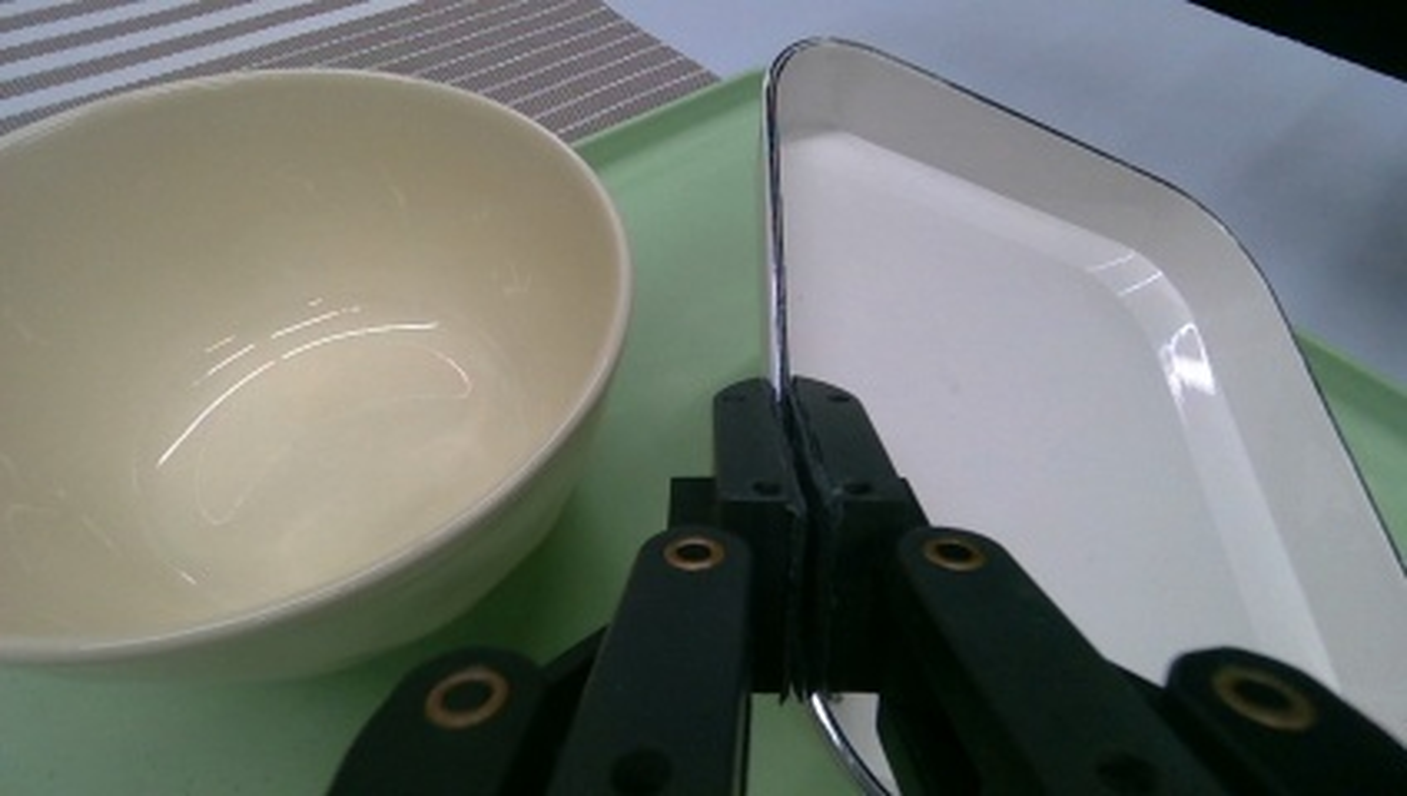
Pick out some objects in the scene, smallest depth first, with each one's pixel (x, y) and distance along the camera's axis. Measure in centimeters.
- cream bowl: [296, 366], 18.3 cm
- green tray: [681, 180], 24.4 cm
- striped placemat: [579, 67], 28.6 cm

